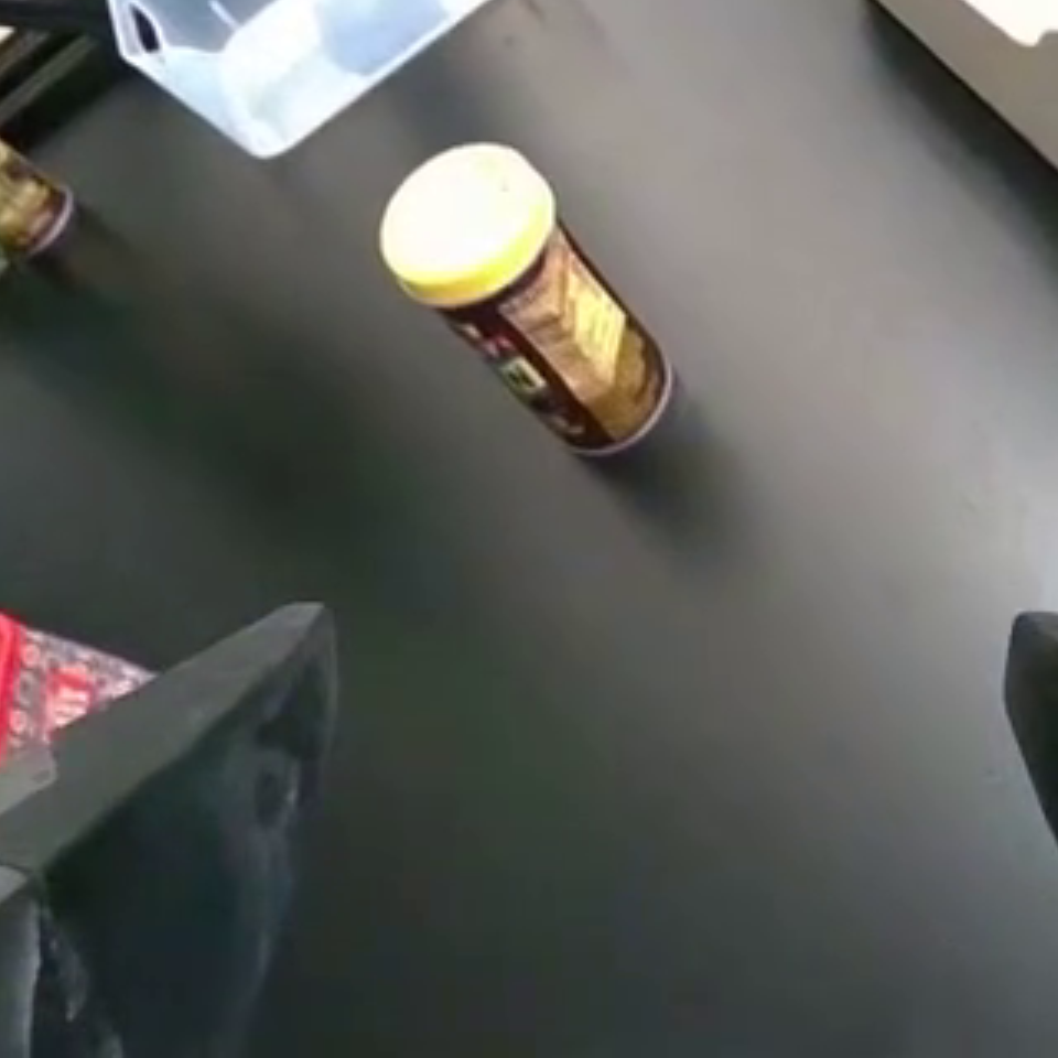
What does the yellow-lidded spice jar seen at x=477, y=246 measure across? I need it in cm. 4.2 centimetres
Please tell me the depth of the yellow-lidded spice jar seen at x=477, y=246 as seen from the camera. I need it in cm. 29.5 centimetres
